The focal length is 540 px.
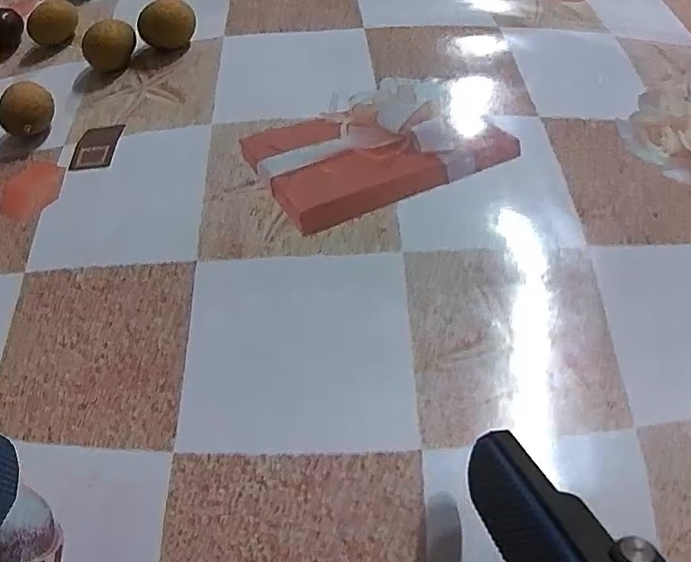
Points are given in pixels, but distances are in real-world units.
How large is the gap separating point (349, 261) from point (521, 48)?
144 millimetres

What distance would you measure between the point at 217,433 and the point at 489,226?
0.108 metres

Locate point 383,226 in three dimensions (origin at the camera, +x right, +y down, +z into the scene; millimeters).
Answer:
(12, -18, 176)

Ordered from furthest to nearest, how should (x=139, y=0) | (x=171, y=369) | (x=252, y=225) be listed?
(x=139, y=0) → (x=252, y=225) → (x=171, y=369)

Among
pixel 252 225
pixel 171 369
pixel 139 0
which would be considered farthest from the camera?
pixel 139 0

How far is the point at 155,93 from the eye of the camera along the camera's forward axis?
0.697 ft

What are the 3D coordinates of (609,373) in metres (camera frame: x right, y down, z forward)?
(0.082, 0.027, 0.149)

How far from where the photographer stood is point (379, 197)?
182 millimetres

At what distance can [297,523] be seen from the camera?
0.126 meters

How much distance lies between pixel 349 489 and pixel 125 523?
2.36 inches

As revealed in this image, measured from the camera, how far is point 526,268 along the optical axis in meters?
0.168

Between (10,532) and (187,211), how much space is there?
120mm

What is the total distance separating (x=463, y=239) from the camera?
0.568ft

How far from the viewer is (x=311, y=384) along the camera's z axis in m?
0.148

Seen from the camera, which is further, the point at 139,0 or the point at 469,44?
the point at 139,0

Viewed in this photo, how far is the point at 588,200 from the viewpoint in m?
0.182

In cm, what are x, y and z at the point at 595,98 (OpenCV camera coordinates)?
(11.4, -7.8, 21.0)

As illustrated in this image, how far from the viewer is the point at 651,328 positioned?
0.156 m

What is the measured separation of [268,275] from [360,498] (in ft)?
0.242

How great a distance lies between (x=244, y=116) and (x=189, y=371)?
10.6 centimetres

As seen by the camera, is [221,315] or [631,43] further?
[631,43]

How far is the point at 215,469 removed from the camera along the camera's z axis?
0.134m
